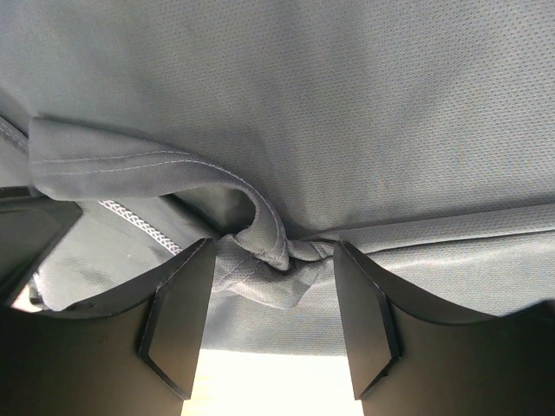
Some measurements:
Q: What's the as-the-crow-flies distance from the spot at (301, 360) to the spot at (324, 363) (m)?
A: ~0.016m
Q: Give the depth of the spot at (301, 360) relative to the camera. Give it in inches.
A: Roughly 9.2in.
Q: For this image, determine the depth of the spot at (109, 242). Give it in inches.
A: Looks like 7.3in.
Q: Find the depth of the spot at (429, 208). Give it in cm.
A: The spot at (429, 208) sits about 14.0cm away.
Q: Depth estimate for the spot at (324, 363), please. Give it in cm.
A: Around 23.1cm.
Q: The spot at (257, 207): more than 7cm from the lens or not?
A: Yes.
